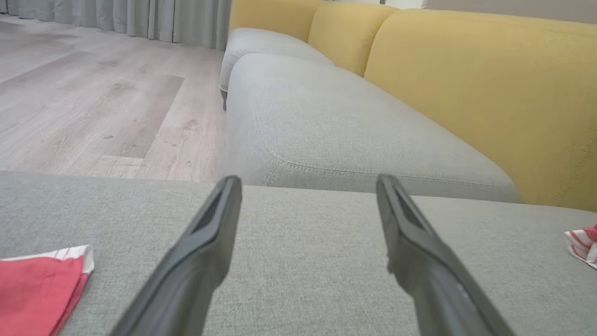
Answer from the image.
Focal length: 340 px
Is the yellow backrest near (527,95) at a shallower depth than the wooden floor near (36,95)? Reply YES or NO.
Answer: YES
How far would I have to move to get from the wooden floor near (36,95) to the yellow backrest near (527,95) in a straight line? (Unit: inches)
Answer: 69.1 in
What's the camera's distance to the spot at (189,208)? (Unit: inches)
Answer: 12.1 in
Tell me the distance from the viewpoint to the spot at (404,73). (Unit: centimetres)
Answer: 125.1 cm
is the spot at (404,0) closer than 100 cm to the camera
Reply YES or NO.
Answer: NO
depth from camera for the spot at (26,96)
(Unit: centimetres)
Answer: 137.5 cm
